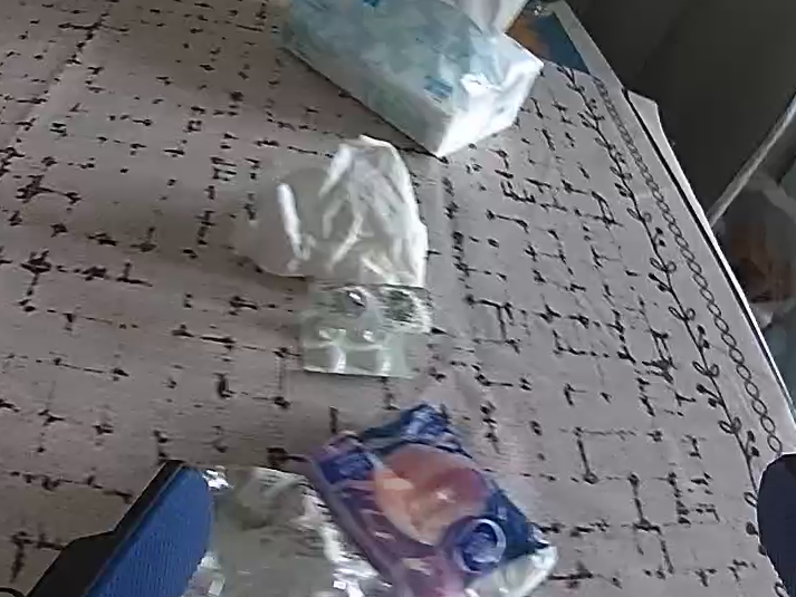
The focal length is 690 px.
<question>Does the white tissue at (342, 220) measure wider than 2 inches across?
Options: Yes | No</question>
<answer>Yes</answer>
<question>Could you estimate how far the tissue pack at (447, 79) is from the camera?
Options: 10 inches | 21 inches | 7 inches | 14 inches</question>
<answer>14 inches</answer>
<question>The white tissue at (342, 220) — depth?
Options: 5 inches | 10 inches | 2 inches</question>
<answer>10 inches</answer>
